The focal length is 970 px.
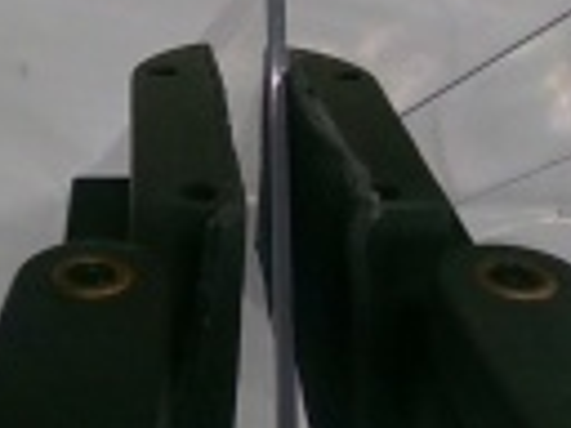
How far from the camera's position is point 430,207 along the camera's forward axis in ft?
0.28

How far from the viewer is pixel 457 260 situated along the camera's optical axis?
0.08 metres

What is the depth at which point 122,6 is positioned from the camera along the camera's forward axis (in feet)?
0.66

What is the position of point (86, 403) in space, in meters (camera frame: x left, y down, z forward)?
(0.013, 0.012, 0.063)

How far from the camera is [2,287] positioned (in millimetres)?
176

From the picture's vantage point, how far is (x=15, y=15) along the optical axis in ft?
0.62

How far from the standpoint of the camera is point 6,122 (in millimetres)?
183

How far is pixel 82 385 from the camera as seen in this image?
0.06 metres

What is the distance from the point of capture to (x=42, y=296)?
0.236 feet

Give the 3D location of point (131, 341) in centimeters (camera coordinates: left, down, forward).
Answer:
(1.1, 0.9, 6.8)

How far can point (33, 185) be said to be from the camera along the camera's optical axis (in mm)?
183
